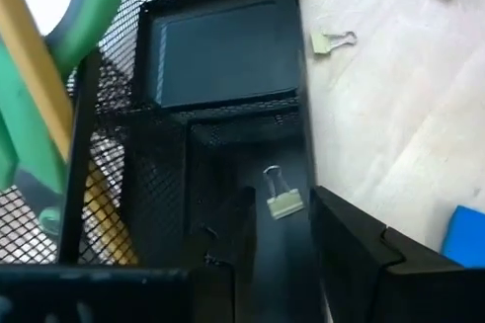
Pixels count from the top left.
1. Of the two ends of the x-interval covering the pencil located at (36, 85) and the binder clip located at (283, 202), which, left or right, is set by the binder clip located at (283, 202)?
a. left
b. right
b
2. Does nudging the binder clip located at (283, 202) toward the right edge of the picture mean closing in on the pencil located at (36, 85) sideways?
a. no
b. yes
a
